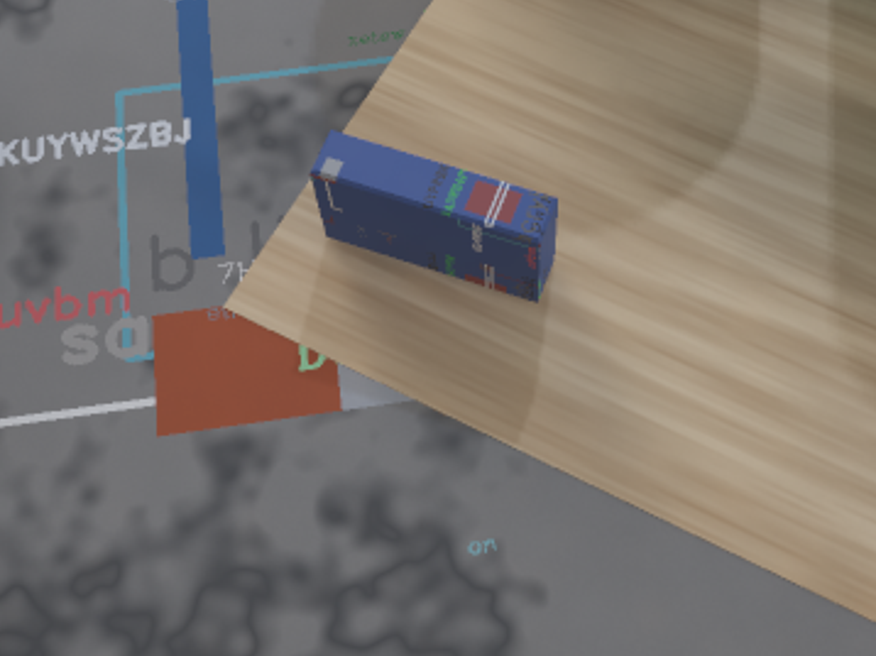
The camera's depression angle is 64°.
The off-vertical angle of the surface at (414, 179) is 90°.
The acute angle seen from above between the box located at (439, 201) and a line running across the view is 21°.
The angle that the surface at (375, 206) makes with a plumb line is 1°.
